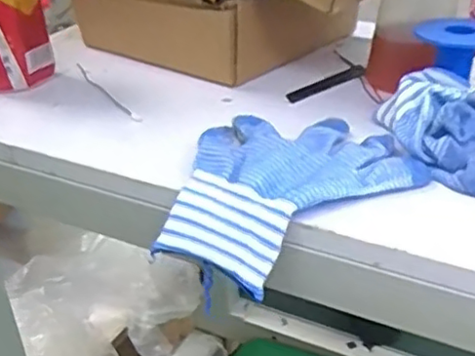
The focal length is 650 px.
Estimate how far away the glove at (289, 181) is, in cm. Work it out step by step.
Endpoints: (153, 253), (430, 175)
True span ≈ 18.7 cm
Apparent span = √((430 - 153)² + (253 - 175)²) = 288 px
Distance = focal length · true span / apparent span = 650 · 18.7 / 288 = 42.2 cm
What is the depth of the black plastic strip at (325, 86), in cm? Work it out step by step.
Endpoints: (286, 98), (364, 68)
True span ≈ 7.0 cm
Apparent span = √((364 - 286)² + (98 - 68)²) = 84 px
Distance = focal length · true span / apparent span = 650 · 7.0 / 84 = 54.2 cm
